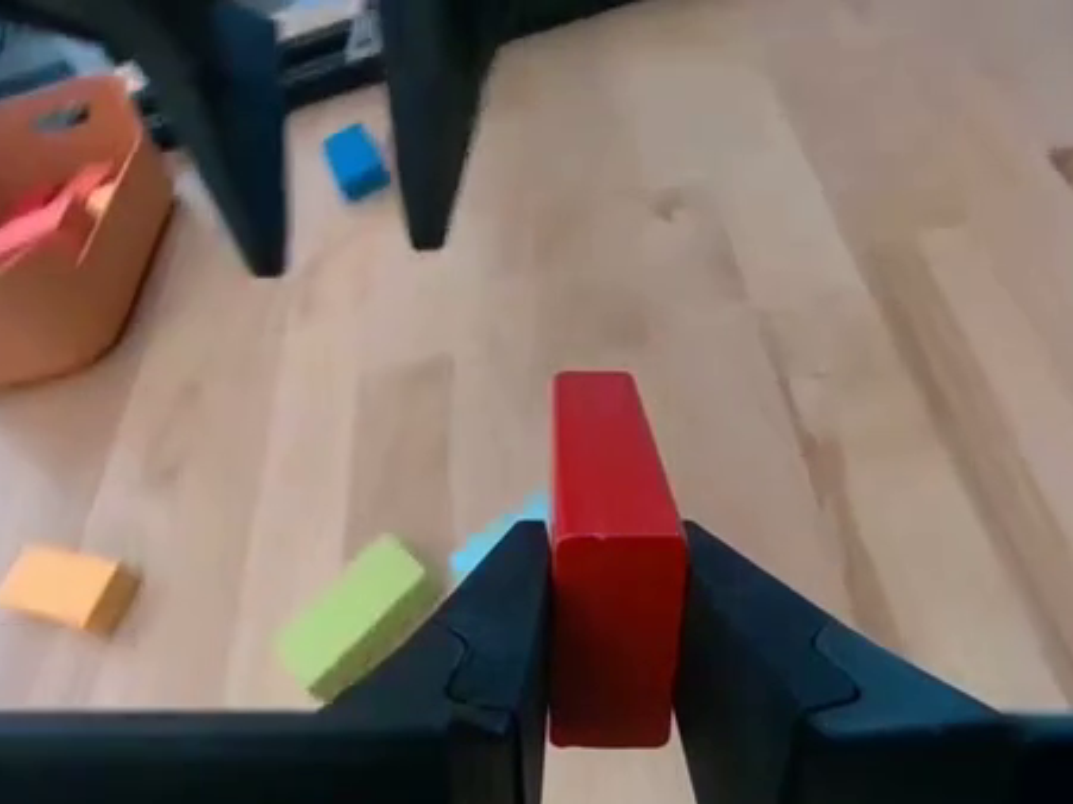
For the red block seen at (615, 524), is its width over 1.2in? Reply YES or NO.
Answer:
NO.
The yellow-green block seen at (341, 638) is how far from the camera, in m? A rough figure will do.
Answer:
0.28m.
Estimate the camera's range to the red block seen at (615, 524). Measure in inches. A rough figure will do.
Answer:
3in.
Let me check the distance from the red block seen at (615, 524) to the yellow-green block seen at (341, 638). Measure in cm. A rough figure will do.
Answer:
22cm.
